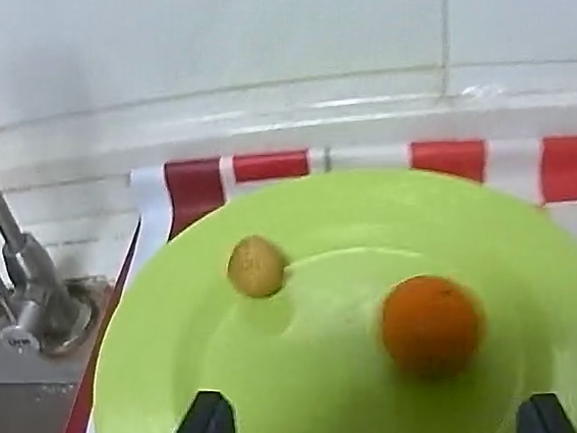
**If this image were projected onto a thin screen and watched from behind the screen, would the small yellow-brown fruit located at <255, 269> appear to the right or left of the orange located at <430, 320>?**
right

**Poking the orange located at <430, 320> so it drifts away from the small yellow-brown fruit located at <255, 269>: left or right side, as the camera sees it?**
left

